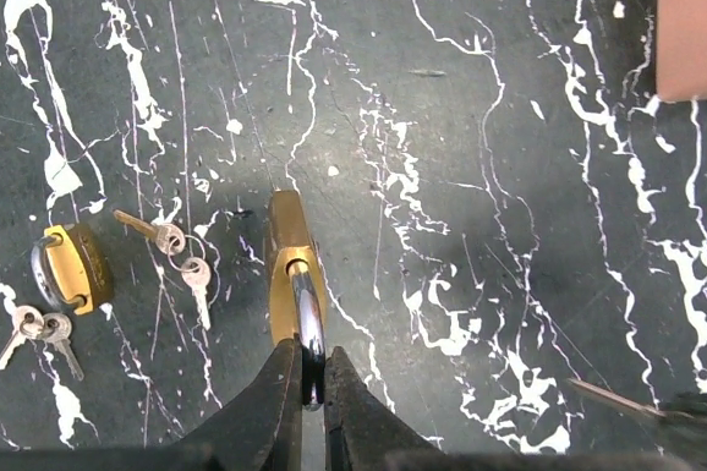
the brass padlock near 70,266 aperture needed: 3.2 cm
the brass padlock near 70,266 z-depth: 21.1 cm
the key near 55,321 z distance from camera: 24.1 cm
